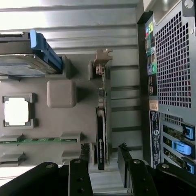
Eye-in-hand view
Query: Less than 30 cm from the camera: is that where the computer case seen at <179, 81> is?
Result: yes
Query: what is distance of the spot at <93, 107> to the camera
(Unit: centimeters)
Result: roughly 30.7 cm
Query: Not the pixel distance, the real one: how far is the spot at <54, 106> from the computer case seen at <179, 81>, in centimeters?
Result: roughly 14.9 cm
